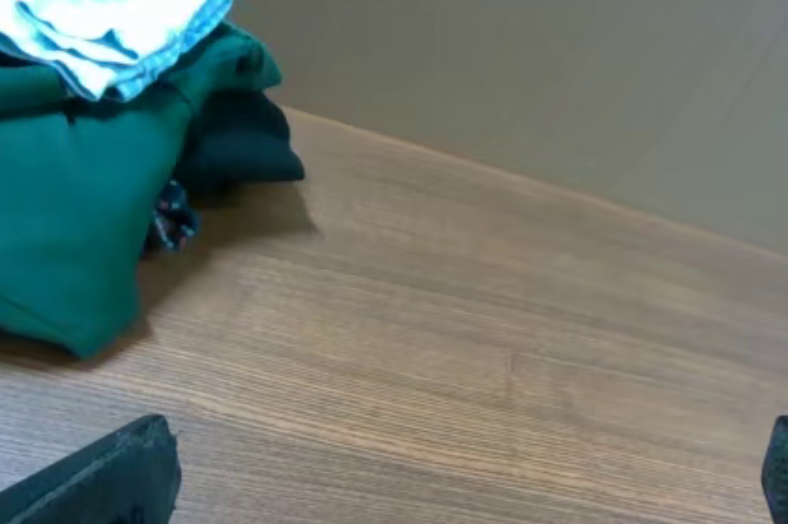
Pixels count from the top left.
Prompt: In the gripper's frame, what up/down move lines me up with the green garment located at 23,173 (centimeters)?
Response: Shift 2.8 cm down.

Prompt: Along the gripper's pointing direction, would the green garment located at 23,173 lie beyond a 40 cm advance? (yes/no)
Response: No.

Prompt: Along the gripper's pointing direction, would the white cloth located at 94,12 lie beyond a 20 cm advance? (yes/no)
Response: Yes.

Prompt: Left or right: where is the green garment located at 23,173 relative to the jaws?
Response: left

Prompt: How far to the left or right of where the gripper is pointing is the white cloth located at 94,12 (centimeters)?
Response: Around 20.6 cm to the left.

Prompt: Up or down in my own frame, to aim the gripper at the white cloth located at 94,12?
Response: It's up in the gripper's frame.

